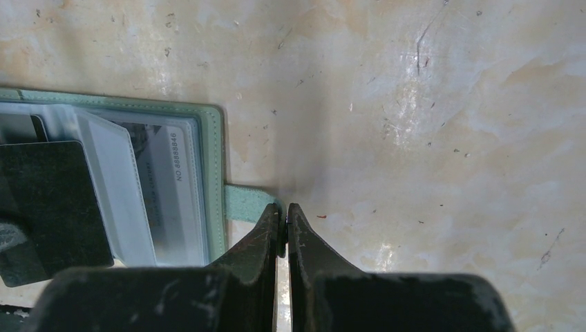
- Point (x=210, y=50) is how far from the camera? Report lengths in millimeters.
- approximately 131 millimeters
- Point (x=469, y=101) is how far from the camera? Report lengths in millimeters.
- approximately 128 millimeters
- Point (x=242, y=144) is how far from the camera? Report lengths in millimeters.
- approximately 148 millimeters
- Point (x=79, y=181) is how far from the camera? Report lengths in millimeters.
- approximately 160 millimeters
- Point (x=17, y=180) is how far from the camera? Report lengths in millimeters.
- approximately 150 millimeters
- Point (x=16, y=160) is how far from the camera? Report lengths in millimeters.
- approximately 148 millimeters
